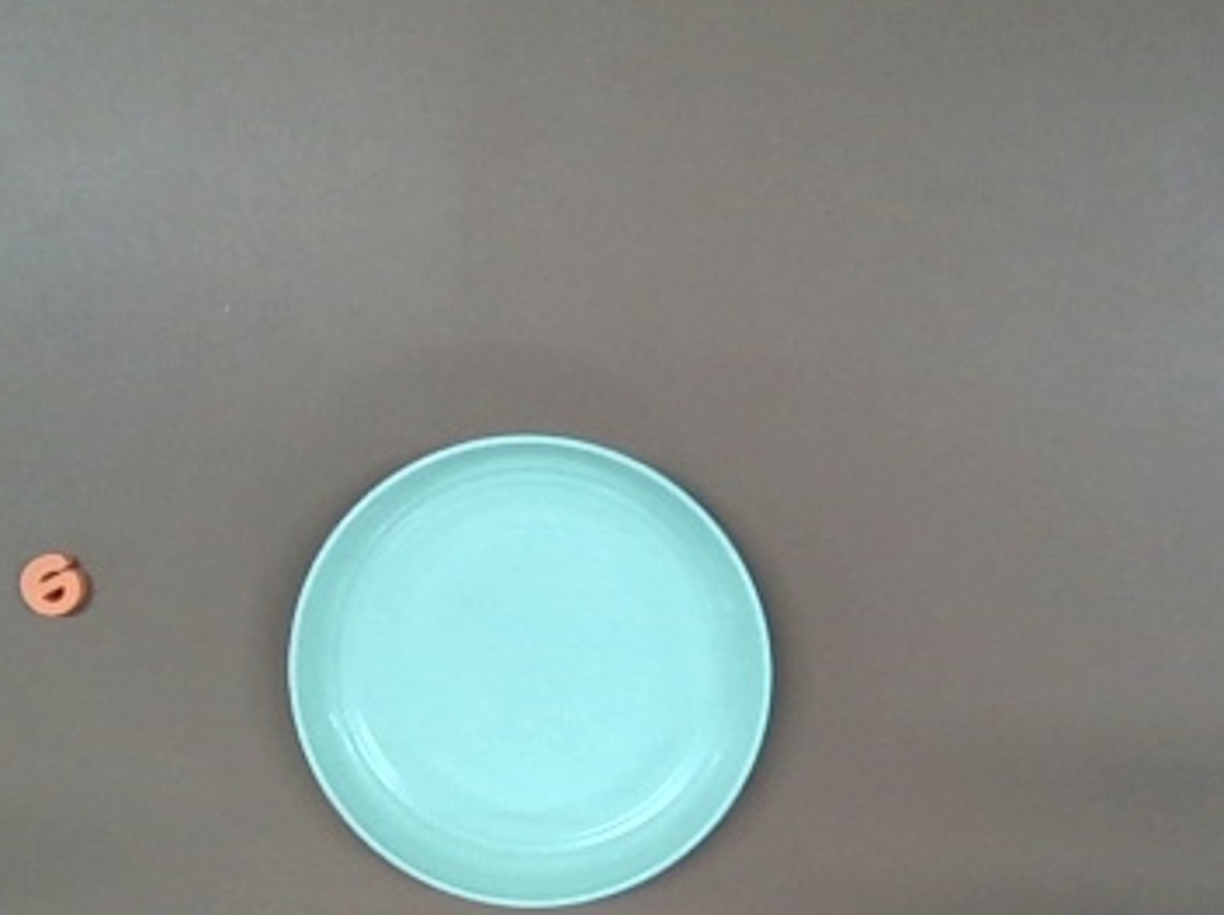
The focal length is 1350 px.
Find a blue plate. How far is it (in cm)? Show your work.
Pixel: (528, 625)
Opposite edges: (292, 672), (771, 672)
Span in pixels = 771 - 292 = 479 px
Real span: about 19.8 cm
Distance from the camera = focal length * real span / span in pixels = 1350 * 19.8 / 479 = 55.8 cm
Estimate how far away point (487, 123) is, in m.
0.543
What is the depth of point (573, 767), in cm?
58.0
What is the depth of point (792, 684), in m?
0.579
